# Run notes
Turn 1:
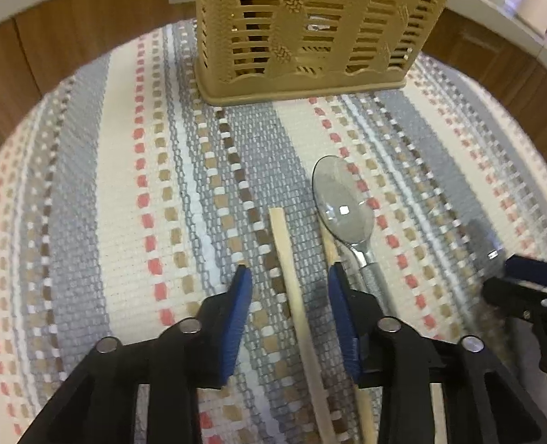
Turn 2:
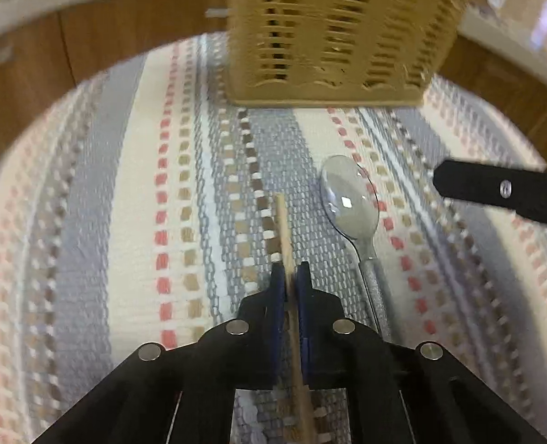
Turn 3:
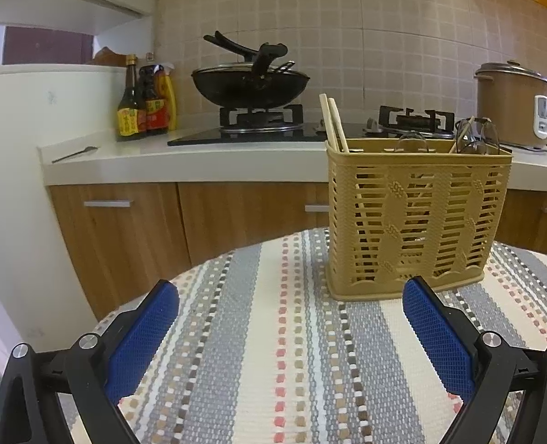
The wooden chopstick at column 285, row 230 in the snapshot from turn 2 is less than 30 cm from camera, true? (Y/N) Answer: Y.
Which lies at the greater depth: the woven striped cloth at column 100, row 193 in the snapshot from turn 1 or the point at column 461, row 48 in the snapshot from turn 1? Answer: The point at column 461, row 48 in the snapshot from turn 1.
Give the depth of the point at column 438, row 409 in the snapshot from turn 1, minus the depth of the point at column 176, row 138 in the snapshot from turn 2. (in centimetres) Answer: -6.9 cm.
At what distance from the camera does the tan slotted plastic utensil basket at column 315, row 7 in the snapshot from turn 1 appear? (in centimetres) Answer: Around 12.5 cm.
